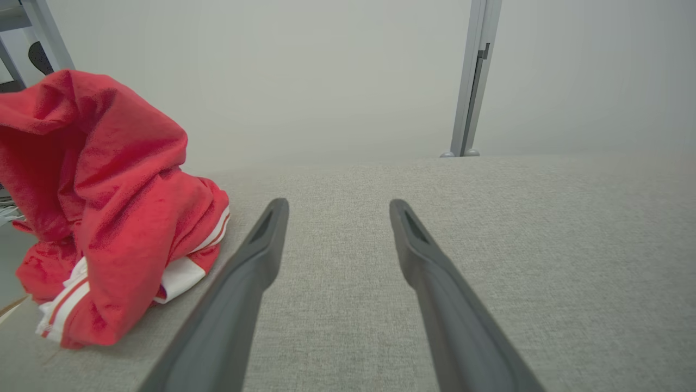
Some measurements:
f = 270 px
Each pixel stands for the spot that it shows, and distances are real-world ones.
From the spot at pixel 302,237 to the spot at pixel 309,313 it is 8.7 cm.
Comparing how far the spot at pixel 136,353 and the spot at pixel 302,237 are from the camera, the nearer is the spot at pixel 136,353.
As far as I can tell, the spot at pixel 249,97 is 67.1 cm from the camera.
As for the spot at pixel 380,205 and the spot at pixel 361,281, the farther away is the spot at pixel 380,205.
Of the spot at pixel 249,23 and the spot at pixel 309,313, the one in front from the camera's view is the spot at pixel 309,313.
